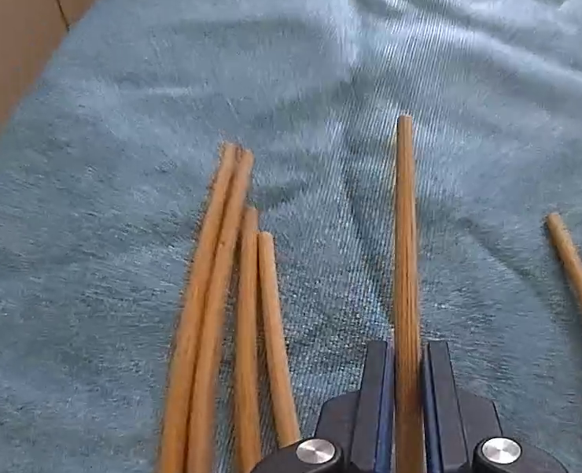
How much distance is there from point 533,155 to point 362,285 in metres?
0.093

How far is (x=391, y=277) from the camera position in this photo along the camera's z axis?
0.518 ft

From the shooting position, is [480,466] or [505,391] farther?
[505,391]

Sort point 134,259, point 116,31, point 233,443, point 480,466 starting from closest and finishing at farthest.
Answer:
point 480,466
point 233,443
point 134,259
point 116,31

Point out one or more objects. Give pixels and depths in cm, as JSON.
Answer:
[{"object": "wrinkled light-blue terry cloth", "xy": [491, 6], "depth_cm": 21.8}]

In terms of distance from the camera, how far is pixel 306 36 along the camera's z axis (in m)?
0.202

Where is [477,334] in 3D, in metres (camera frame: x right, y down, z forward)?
(0.061, 0.033, 0.149)

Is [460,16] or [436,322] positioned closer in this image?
[436,322]

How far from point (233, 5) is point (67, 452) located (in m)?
0.196

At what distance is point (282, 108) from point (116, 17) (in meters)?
0.103

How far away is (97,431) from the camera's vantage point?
13.6 centimetres

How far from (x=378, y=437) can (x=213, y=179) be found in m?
0.112

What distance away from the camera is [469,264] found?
0.522 feet

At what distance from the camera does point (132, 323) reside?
0.150 metres

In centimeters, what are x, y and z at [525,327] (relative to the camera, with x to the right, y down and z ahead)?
(7.9, 3.2, 15.0)

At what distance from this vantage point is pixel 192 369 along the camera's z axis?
0.142m

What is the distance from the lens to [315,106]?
0.186 metres

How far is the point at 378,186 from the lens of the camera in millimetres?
171
